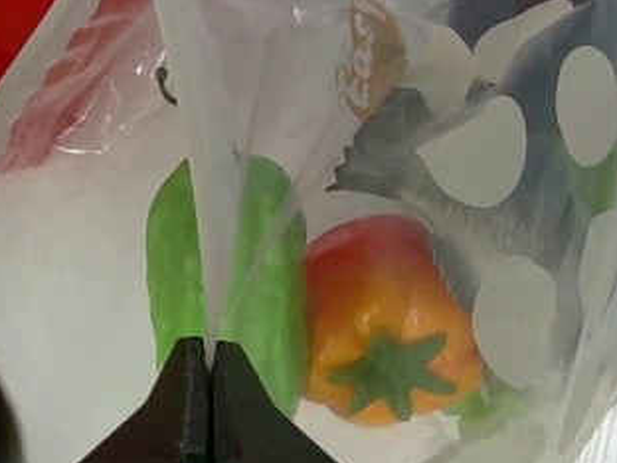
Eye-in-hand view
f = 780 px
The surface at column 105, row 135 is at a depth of 42.2 cm.
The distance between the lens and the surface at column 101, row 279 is 44.1 cm.
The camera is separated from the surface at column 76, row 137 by 42.5 cm.
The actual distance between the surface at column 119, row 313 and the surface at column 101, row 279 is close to 2.2 cm.
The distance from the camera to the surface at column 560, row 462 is 34.9 cm.
